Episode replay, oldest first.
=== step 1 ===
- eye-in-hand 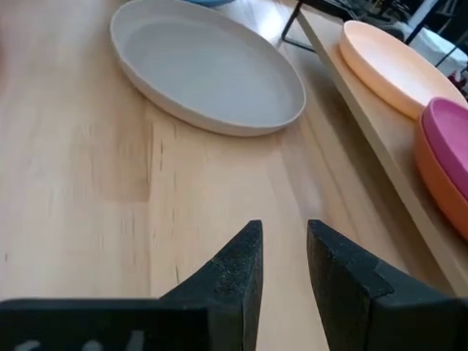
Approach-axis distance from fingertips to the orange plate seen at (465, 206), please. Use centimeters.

8.4 centimetres.

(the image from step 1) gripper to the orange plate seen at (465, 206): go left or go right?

Right.

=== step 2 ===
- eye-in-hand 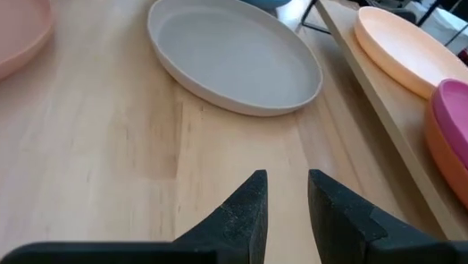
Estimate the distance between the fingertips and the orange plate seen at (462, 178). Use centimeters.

15.2 centimetres.

